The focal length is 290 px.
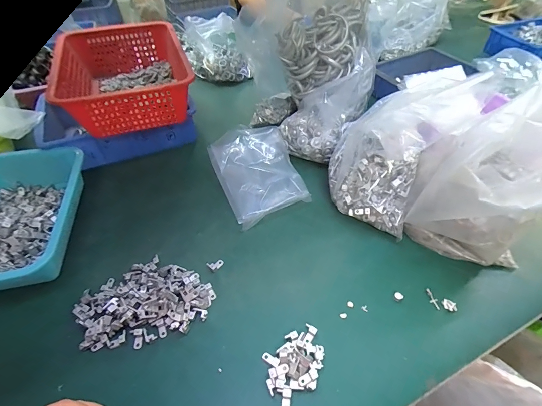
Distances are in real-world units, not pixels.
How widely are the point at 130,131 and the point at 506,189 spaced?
619 millimetres

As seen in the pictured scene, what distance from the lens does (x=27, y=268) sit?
0.402m

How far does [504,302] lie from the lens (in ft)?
1.371

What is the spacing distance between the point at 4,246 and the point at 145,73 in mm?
420

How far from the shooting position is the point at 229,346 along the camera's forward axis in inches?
15.18

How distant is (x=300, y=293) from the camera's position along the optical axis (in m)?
0.427

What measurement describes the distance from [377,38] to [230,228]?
0.714 meters

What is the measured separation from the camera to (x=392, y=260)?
0.466 metres

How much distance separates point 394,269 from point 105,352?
16.91 inches

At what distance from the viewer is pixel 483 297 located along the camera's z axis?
42.4 centimetres

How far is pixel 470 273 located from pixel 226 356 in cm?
38.4

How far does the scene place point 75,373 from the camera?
371 millimetres

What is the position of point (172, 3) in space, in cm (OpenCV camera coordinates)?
(-65.3, -132.2, 193.2)

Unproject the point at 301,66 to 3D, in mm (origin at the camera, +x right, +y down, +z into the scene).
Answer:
(62, -278, 592)

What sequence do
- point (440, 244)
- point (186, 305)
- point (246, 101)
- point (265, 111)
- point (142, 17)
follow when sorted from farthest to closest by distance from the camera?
point (142, 17)
point (246, 101)
point (265, 111)
point (440, 244)
point (186, 305)

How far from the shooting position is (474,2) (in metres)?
1.215

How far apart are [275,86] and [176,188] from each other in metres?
0.364

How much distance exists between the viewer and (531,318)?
403 mm

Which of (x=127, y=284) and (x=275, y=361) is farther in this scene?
(x=127, y=284)

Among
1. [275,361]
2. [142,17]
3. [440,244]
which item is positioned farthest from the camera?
[142,17]

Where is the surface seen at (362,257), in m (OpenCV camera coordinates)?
(0.148, 0.089, 0.470)

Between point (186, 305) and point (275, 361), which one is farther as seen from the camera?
point (186, 305)

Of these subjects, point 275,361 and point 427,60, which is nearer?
point 275,361
